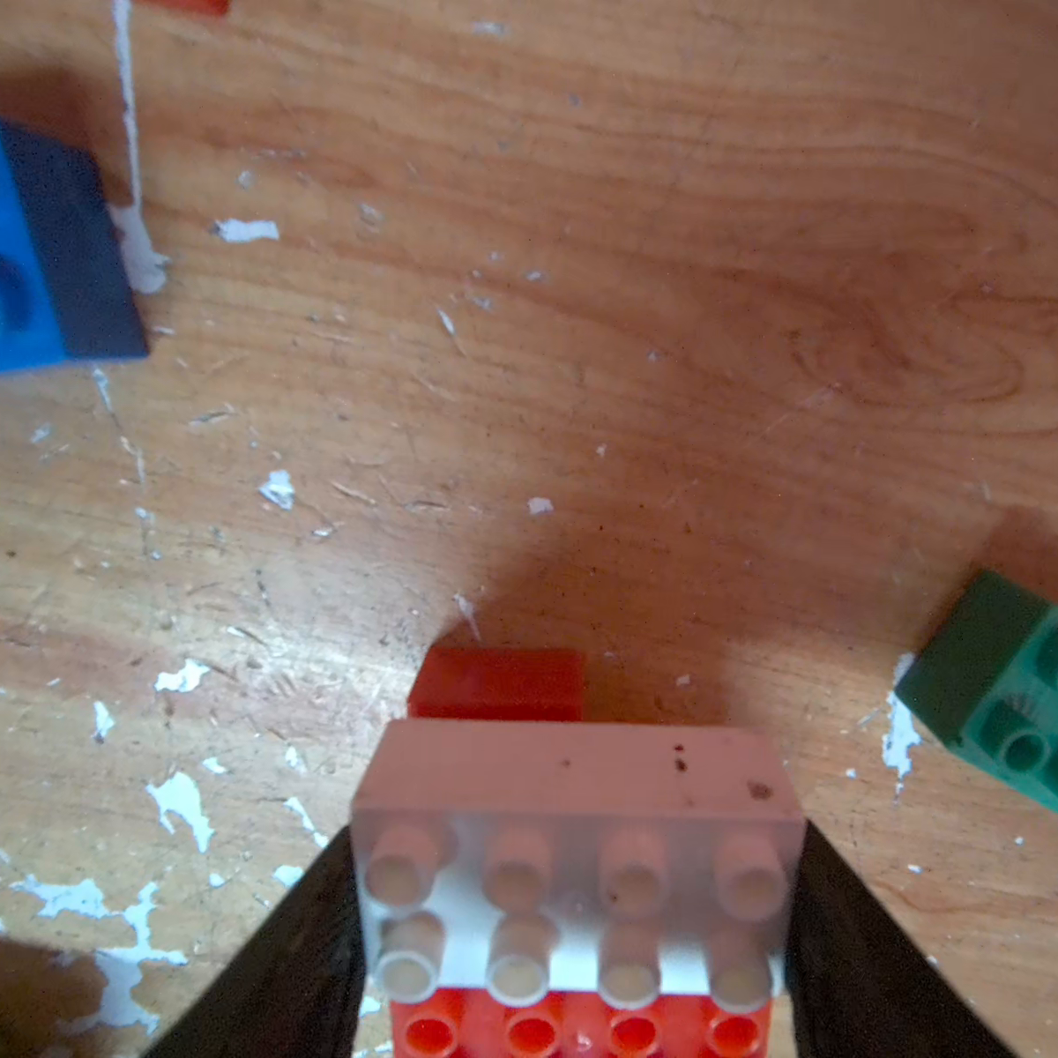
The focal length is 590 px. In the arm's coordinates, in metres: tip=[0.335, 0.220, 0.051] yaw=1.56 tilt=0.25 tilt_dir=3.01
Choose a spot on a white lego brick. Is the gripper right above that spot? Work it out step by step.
White lego brick: at (576, 852)
Where the gripper would land: (584, 855)
Offset right in the image: about -0.001 m
Offset up in the image: about 0.011 m
Image right, in the arm's axes = (cos(yaw), sin(yaw)) = (cos(1.56), sin(1.56)) = (0.011, 1.000)
Image up, in the arm's axes = (-sin(yaw), cos(yaw)) = (-1.000, 0.011)
Move = offset right * image right + offset up * image up = -0.001 * (0.011, 1.000) + 0.011 * (-1.000, 0.011) = (-0.011, -0.001) m
Target = tip + move = (0.335, 0.220) + (-0.011, -0.001) = (0.324, 0.219) m
Length of the move = sqrt((-0.011)^2 + (-0.001)^2) = 0.011 m
Lined up (within 0.02 m)? 0.011 < 0.02, so yes
